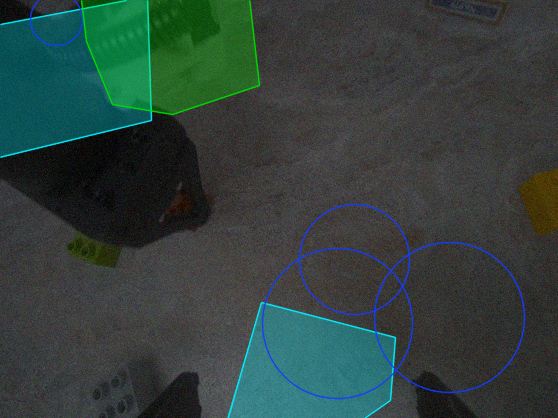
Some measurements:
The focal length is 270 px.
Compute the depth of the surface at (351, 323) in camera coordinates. 17.9 centimeters
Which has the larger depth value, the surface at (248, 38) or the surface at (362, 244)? the surface at (248, 38)
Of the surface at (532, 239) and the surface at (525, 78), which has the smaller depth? the surface at (532, 239)
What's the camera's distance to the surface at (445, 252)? 17.4 centimeters
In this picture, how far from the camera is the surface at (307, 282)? 19.8 centimeters
